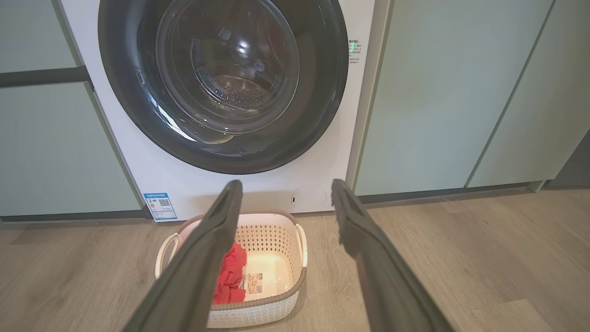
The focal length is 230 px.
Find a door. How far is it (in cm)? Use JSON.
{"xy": [322, 115], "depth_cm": 51.1}
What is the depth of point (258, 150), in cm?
55.9
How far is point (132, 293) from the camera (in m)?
0.55
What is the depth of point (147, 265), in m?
0.62
